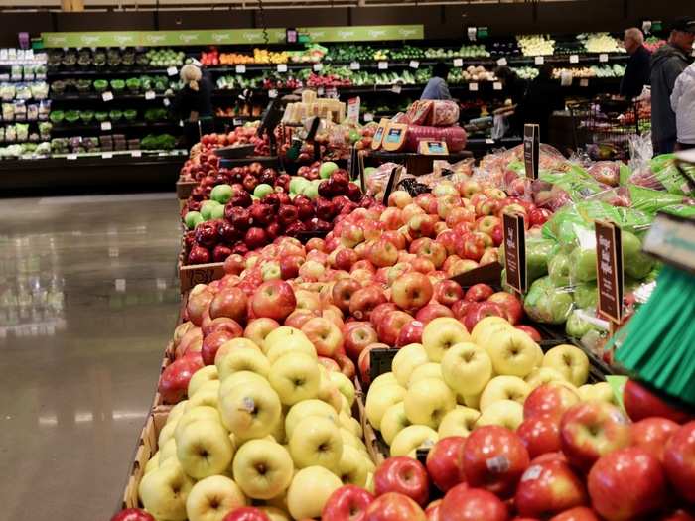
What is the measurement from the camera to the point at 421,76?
1220 centimetres

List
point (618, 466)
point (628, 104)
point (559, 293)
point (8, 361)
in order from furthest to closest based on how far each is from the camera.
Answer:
1. point (628, 104)
2. point (8, 361)
3. point (559, 293)
4. point (618, 466)

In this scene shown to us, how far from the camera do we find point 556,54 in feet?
38.8

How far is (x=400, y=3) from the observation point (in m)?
13.2

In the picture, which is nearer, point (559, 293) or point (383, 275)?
point (559, 293)

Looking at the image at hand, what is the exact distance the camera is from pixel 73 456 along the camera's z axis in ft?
11.9

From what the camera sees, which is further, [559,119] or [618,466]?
[559,119]

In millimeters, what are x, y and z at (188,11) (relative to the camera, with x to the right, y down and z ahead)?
(-2475, -3871, 12438)

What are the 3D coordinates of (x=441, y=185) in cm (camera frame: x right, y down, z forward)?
(47, -38, 402)

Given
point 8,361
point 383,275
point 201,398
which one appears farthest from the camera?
point 8,361

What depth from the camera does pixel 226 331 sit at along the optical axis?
2.40 metres

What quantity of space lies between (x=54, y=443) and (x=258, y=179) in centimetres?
238

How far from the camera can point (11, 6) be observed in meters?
12.8

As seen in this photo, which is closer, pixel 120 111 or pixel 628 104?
pixel 628 104

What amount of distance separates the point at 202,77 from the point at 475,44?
14.1ft

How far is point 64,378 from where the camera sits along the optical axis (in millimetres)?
4625

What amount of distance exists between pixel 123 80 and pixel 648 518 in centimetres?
1249

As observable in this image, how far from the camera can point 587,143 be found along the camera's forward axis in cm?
783

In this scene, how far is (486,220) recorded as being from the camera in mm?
3223

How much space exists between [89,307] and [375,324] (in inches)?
161

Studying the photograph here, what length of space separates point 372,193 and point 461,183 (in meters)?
0.77

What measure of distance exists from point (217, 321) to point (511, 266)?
3.05 feet

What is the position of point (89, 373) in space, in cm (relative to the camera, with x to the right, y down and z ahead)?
(-151, 66, 470)
